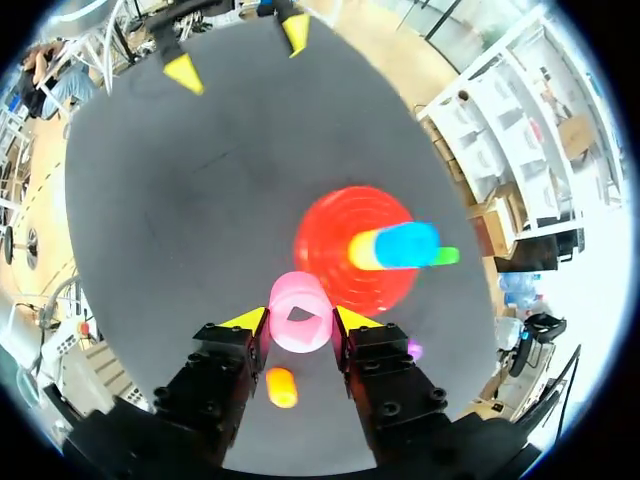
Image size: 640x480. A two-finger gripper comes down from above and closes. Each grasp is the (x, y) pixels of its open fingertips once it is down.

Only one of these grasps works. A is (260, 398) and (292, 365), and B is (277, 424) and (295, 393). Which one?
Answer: A

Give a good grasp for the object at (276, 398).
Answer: [[259, 386], [302, 382]]

